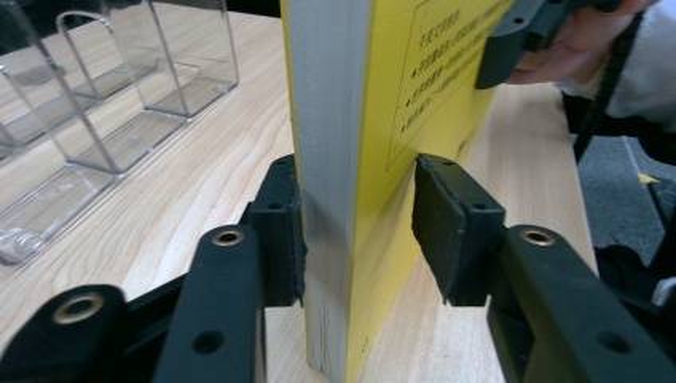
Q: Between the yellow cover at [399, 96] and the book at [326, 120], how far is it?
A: 1.8 cm
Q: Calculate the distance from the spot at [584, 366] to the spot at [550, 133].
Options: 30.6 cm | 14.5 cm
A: 30.6 cm
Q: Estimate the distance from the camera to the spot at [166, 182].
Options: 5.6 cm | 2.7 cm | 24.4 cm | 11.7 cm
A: 24.4 cm
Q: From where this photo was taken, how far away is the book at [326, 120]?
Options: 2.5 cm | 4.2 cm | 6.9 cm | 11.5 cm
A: 6.9 cm
